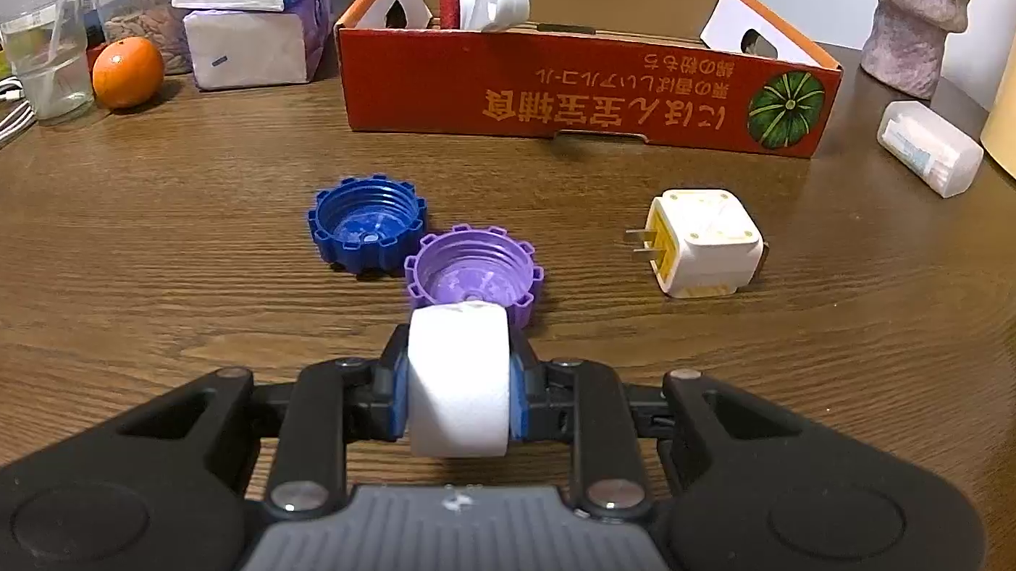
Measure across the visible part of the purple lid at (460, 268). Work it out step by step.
True size ≈ 5.5 cm
Opposite edges: (408, 258), (542, 284)
Size in the image = √((542 − 408)² + (284 − 258)²) = 136 px
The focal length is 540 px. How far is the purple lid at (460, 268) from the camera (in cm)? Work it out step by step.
Distance from the camera = focal length × true size / size in the image = 540 × 5.5 / 136 = 21.8 cm
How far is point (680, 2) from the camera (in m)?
0.485
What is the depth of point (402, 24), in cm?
43.0
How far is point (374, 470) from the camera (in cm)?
16.5
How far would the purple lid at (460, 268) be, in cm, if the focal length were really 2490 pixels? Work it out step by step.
Distance from the camera = focal length × true size / size in the image = 2490 × 5.5 / 136 = 100.7 cm
